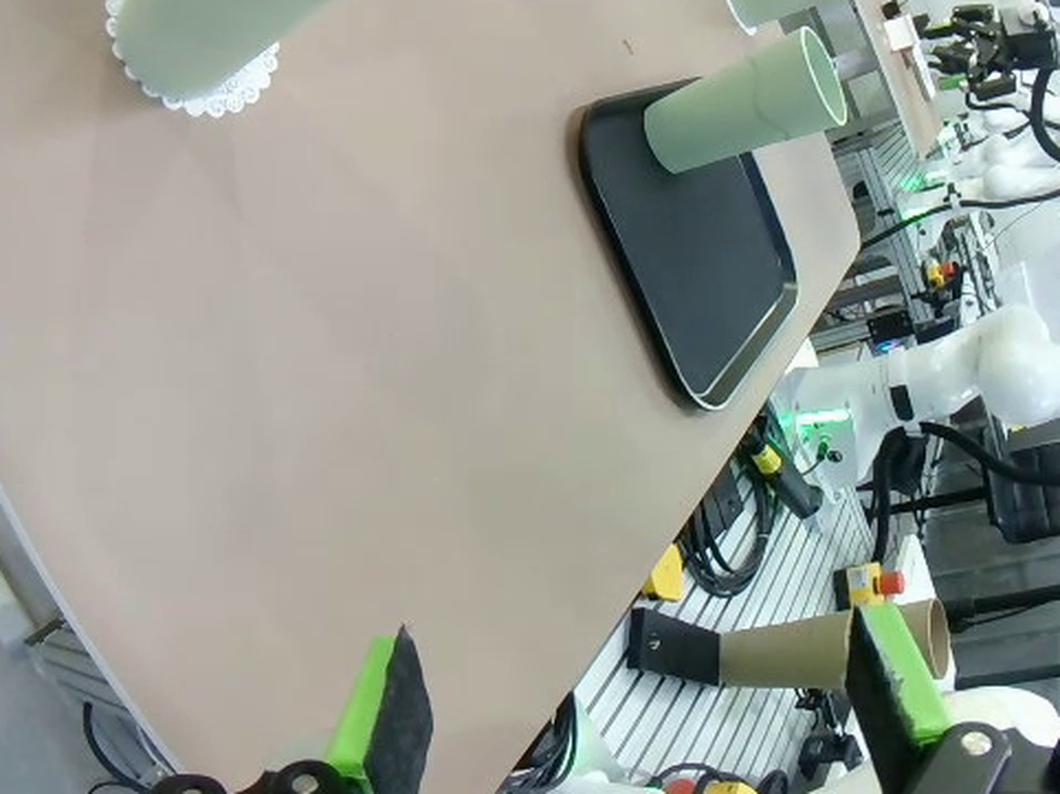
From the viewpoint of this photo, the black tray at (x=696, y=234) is 0.705 m away.
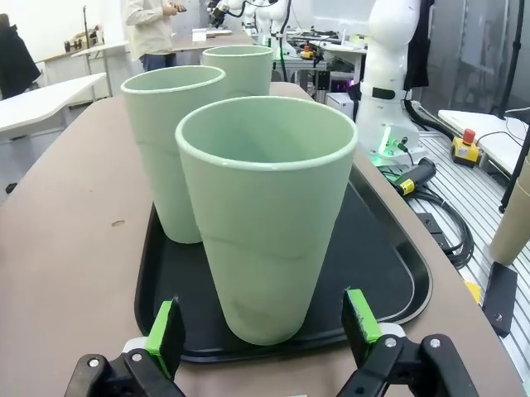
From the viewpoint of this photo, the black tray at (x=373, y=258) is 0.280 m away.
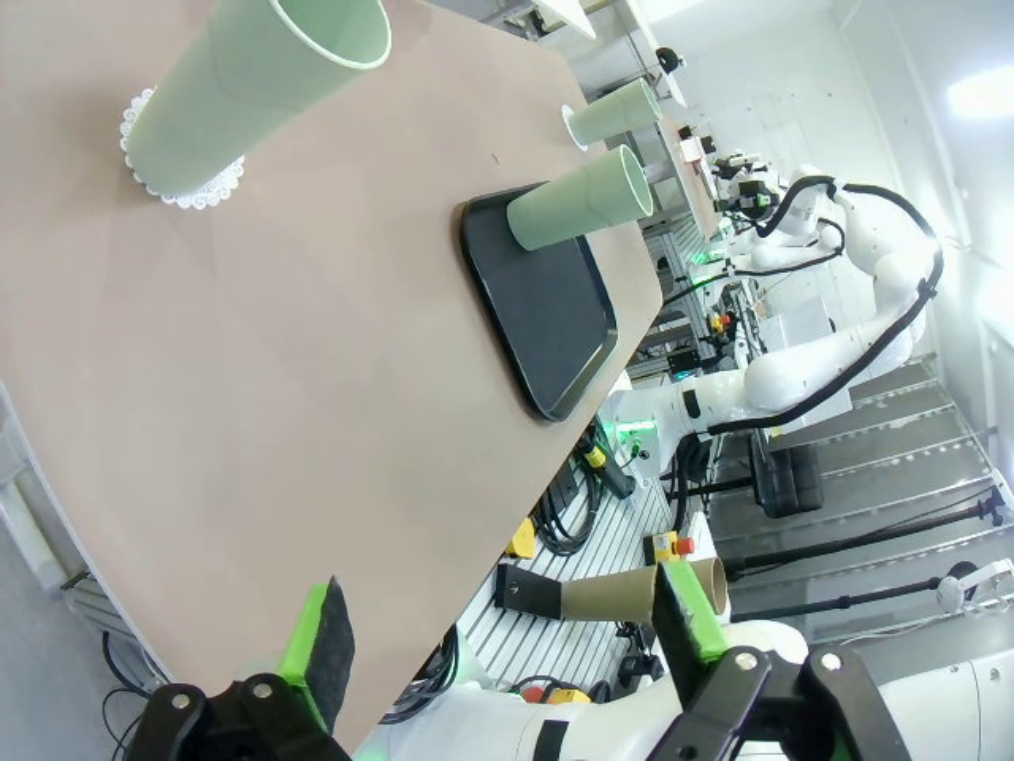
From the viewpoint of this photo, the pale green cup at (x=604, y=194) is 0.582 m away.
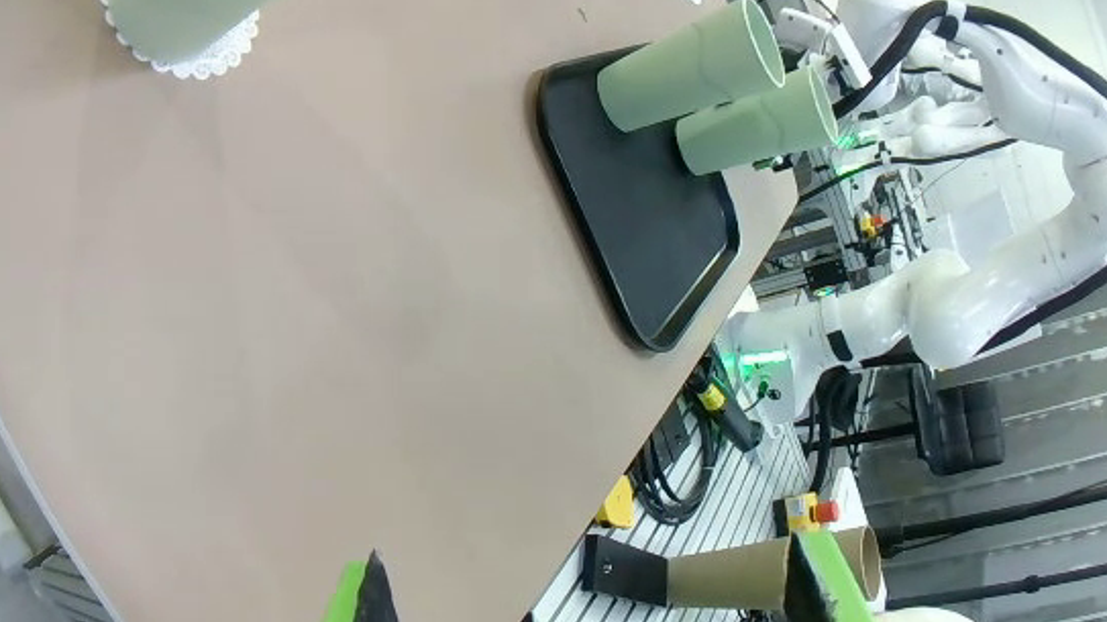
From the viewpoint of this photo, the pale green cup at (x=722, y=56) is 0.581 m away.
